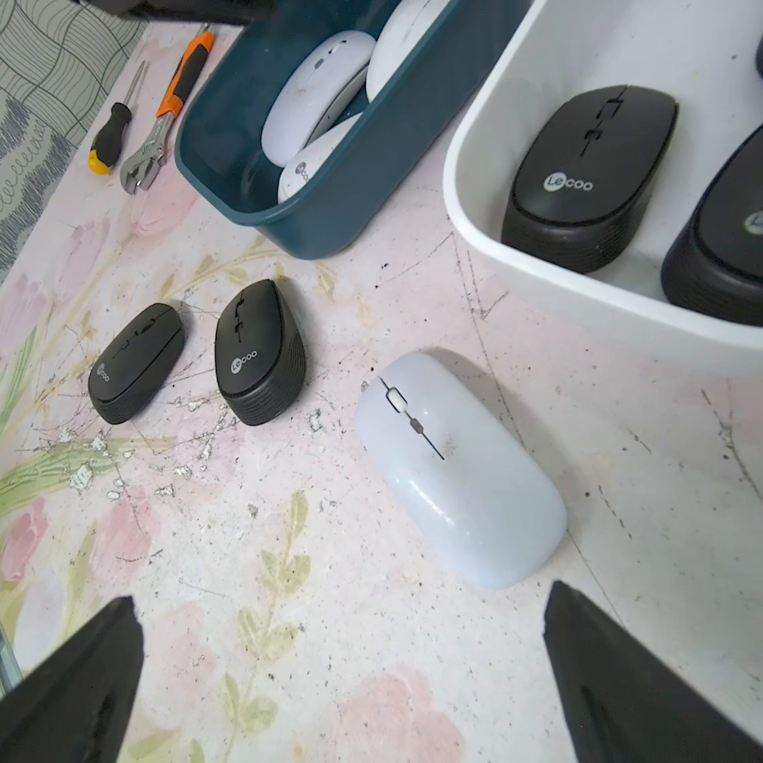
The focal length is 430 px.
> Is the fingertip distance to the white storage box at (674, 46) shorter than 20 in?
Yes.
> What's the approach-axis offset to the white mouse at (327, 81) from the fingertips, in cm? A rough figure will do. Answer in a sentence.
Ignoring sideways offset, the white mouse at (327, 81) is ahead of the fingertips along the gripper's pointing direction by 30 cm.
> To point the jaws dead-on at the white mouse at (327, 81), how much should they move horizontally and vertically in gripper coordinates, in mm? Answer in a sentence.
To line the gripper up with the white mouse at (327, 81) in its own frame, it should move 12 mm to the left and 126 mm up.
